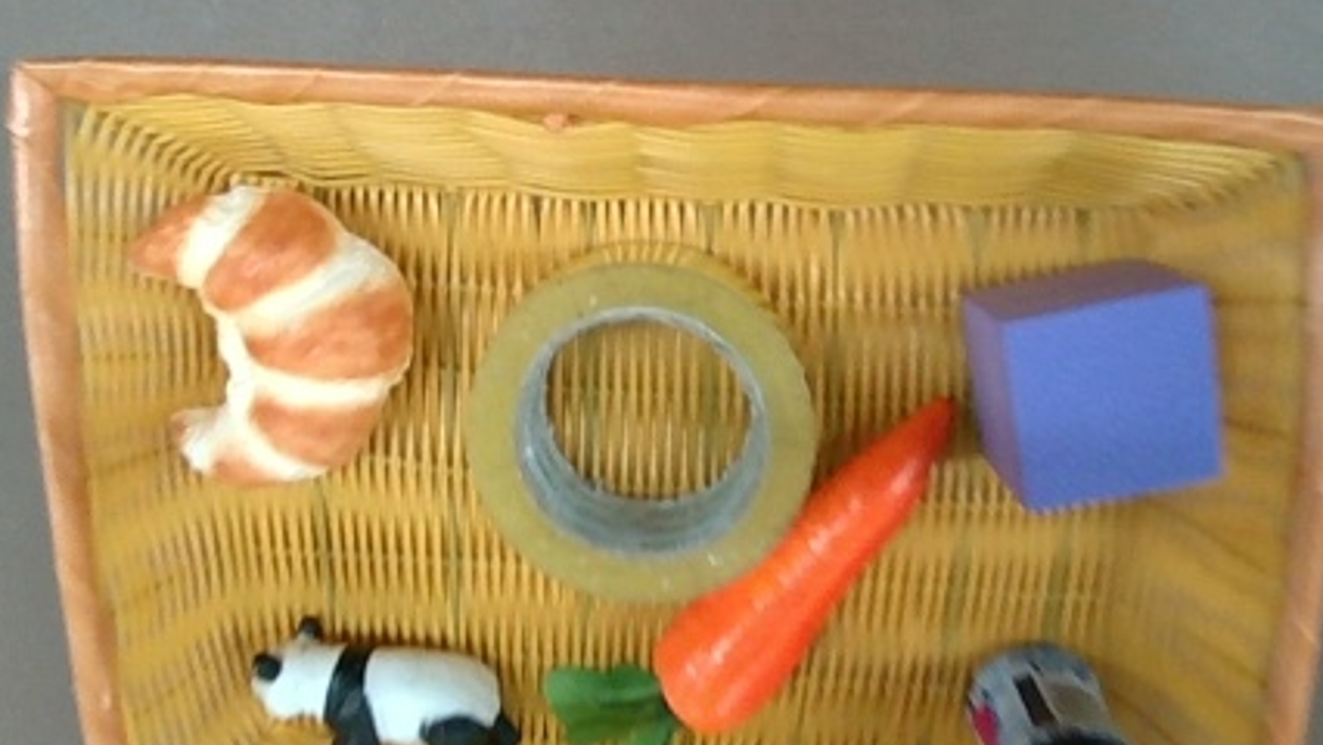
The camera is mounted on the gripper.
[request] Which of these is longer in real life, the tape or the basket at pixel (864, 209)?
Options: the tape | the basket
[reply] the basket
[request] which way does the croissant need to move to get to the basket at pixel (864, 209)? left or right?
Options: left | right
[reply] right
[request] Relative to the tape, which way is the croissant in the photo: right or left?
Options: left | right
[reply] left
[request] Down or up: in the picture, where is the tape compared with the croissant?
Options: up | down
[reply] down
